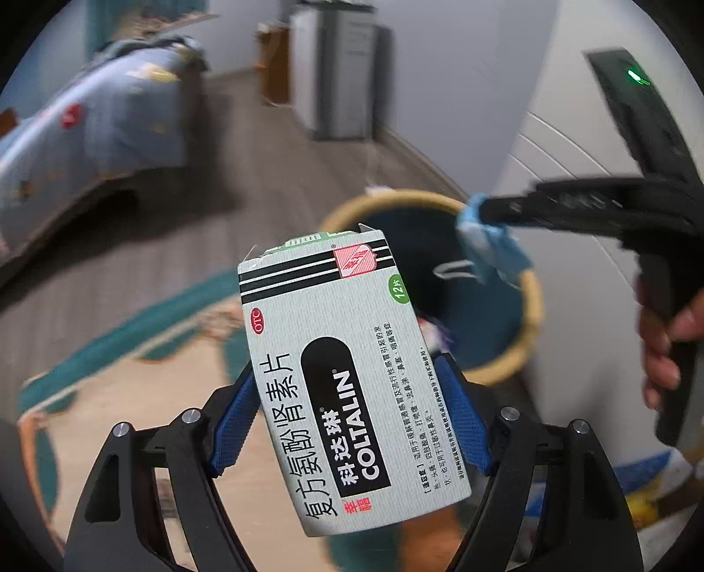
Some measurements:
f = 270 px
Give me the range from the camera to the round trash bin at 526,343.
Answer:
approx. 22 centimetres
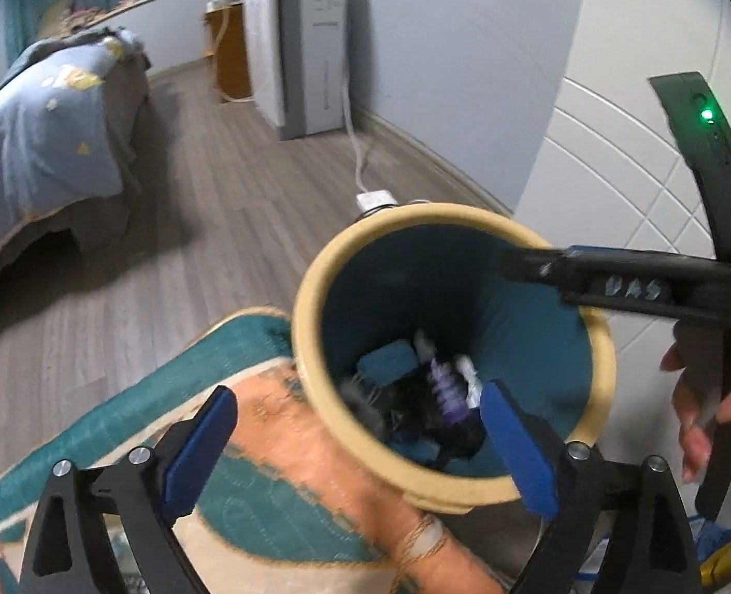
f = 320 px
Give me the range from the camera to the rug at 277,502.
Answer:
approx. 16 centimetres
